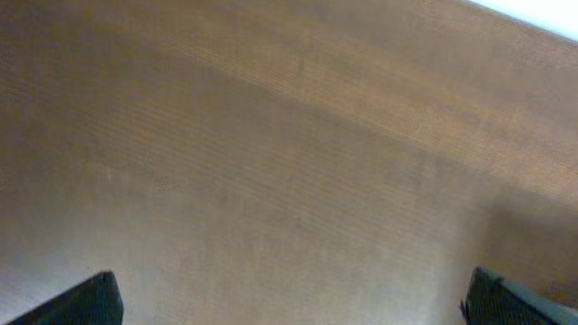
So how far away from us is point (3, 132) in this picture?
33.3cm
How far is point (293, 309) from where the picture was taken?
32.4cm
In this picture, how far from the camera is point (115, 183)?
33.0cm
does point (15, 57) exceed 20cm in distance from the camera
Yep
